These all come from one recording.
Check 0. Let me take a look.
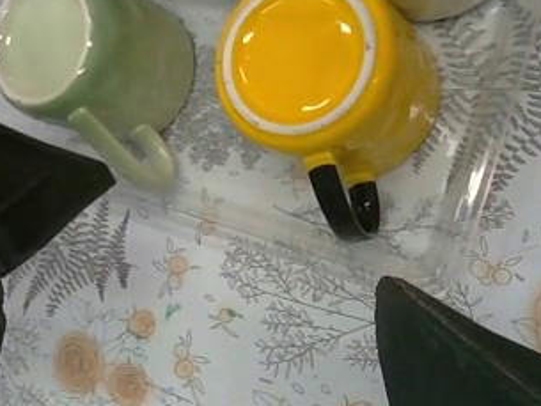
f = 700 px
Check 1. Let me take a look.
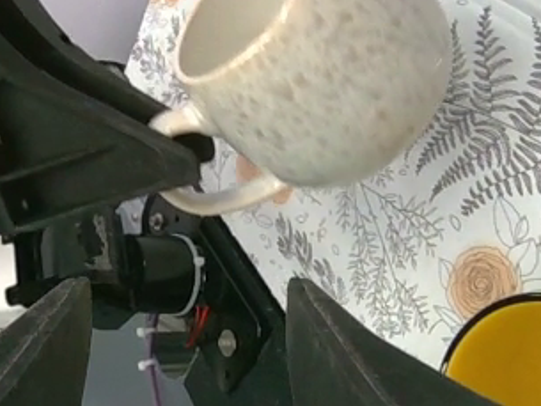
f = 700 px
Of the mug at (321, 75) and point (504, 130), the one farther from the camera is point (504, 130).
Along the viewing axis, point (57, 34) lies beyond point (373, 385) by 203 mm.
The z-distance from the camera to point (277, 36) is 230 mm.
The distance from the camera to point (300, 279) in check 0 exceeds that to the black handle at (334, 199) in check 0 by 71 mm.
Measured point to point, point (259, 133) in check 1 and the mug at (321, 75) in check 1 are 33 mm apart.
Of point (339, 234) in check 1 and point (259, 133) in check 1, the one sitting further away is point (339, 234) in check 1.
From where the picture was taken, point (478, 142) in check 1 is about 362 mm away.
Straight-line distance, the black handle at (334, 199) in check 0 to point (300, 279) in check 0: 84 mm.
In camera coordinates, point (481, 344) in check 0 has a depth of 106 mm.
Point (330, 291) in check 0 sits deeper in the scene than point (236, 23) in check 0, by 64 mm.
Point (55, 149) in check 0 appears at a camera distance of 305 mm.
